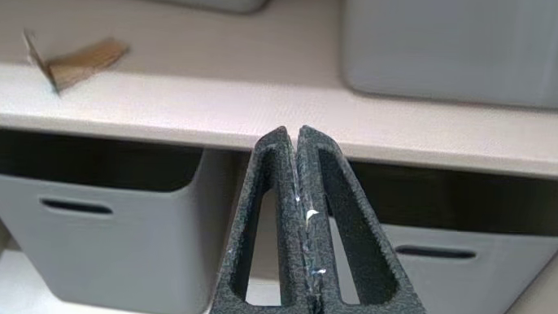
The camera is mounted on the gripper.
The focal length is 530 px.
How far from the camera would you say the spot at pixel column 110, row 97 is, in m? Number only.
0.448
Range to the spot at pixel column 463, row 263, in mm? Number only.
549
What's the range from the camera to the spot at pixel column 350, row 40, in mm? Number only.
423
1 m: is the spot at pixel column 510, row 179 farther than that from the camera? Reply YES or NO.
NO.
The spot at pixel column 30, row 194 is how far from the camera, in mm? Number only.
536
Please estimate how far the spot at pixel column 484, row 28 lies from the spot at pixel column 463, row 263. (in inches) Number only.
10.2
